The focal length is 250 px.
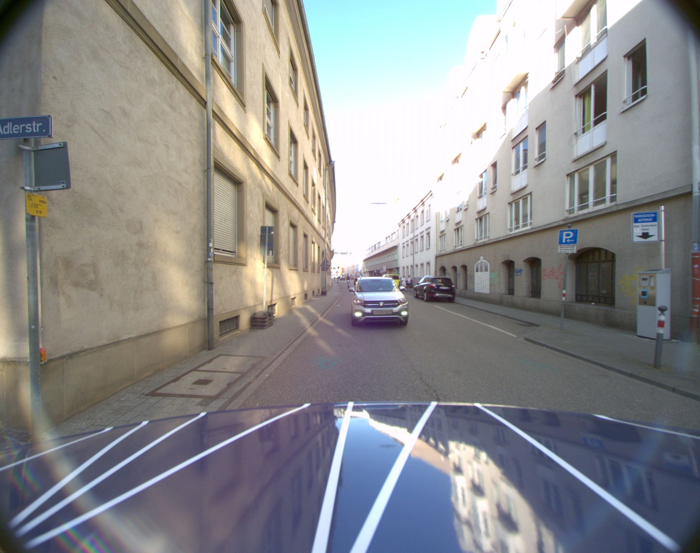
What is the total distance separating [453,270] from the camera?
1958 cm

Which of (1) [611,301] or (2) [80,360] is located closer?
(2) [80,360]

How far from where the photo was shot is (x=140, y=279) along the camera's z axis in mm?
3539

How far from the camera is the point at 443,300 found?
50.7ft

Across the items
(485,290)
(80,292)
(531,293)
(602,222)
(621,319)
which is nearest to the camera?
(80,292)

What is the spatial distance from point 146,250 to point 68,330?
1384 mm

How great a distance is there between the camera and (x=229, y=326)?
6172 mm

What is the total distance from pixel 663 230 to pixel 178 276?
10649 mm

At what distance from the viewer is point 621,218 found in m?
6.51

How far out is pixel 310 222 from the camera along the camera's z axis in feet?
51.8

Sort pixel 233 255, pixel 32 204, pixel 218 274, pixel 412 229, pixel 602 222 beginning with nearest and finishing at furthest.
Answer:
pixel 32 204 → pixel 218 274 → pixel 233 255 → pixel 602 222 → pixel 412 229

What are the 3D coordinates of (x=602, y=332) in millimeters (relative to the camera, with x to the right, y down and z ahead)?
(7405, 1565, 7256)

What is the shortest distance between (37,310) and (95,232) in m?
1.01

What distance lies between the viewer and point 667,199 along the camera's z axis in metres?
5.83

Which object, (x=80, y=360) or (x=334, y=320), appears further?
(x=334, y=320)

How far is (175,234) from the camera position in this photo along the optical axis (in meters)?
4.23

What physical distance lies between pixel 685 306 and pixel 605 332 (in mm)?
1772

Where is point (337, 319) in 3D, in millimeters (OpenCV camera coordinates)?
(-543, 1599, 9738)

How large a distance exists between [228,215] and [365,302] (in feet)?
14.4

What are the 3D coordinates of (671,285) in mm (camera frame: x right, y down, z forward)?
(7670, 152, 5890)

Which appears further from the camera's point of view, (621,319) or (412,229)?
(412,229)

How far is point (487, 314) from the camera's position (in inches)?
452

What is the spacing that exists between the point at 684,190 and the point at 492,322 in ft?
18.7
